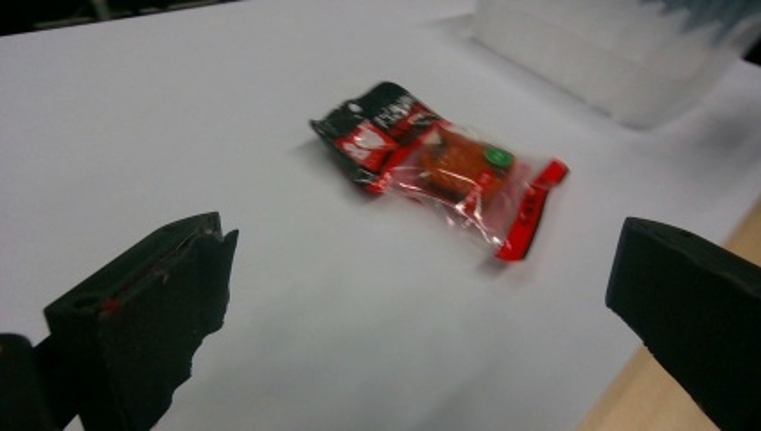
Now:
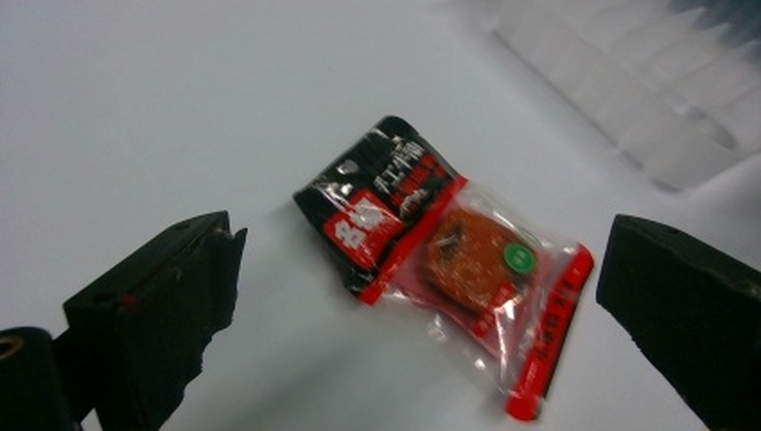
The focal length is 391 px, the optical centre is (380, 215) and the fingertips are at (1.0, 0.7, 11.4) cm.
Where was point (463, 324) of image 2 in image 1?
[453, 205]
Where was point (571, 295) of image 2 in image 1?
[546, 185]
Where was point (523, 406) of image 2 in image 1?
[511, 252]
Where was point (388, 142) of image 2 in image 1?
[384, 97]
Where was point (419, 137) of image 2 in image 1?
[409, 94]
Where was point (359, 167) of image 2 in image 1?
[362, 109]
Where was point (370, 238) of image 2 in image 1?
[373, 153]
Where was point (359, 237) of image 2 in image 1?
[364, 153]
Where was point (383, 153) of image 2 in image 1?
[380, 103]
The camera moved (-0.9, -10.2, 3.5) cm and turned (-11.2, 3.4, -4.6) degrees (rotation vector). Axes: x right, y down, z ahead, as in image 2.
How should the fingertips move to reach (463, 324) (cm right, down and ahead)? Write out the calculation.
Same point in image 1: (453, 205)
Lens distortion: small
Without the rotation = (453, 205) rotated by (11.2, -3.4, 4.6) degrees = (434, 133)
Disparity in y = 133 − 324 = -191 px
Pixels from centre = 133 − 215 = -82 px
Depth = (focal length × move down − pixels from centre × move ahead) / disparity = (391 × (-10.2) − (-82) × 3.5) / (-191) = (-3988.2 − (-287)) / (-191) = -3701.2 / (-191) = 19.4 cm
Right of the camera = (x − centre x) × depth / focal length = (463 − 380) × 19.4 / 391 = 4.1 cm
Down from the camera = (y − centre y) × depth / focal length = (324 − 215) × 19.4 / 391 = 5.4 cm
Offset = (right, down, depth) − fingertips = (4.1, 5.4, 19.4) − (1.0, 0.7, 11.4) = (3.1, 4.7, 8.0) cm
If I closed now, would that point be between the fingertips? no
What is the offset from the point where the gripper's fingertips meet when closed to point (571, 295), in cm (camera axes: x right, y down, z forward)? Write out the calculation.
Same point in image 1: (546, 185)
Lens distortion: small
Without the rotation = (546, 185) rotated by (11.2, -3.4, 4.6) degrees = (529, 121)
Disparity in y = 121 − 295 = -174 px
Pixels from centre = 121 − 215 = -94 px
Depth = (focal length × move down − pixels from centre × move ahead) / disparity = (391 × (-10.2) − (-94) × 3.5) / (-174) = (-3988.2 − (-329)) / (-174) = -3659.2 / (-174) = 21.0 cm
Right of the camera = (x − centre x) × depth / focal length = (571 − 380) × 21.0 / 391 = 10.3 cm
Down from the camera = (y − centre y) × depth / focal length = (295 − 215) × 21.0 / 391 = 4.3 cm
Offset = (right, down, depth) − fingertips = (10.3, 4.3, 21.0) − (1.0, 0.7, 11.4) = (9.3, 3.6, 9.6) cm
If I closed now, would that point be between the fingertips? no
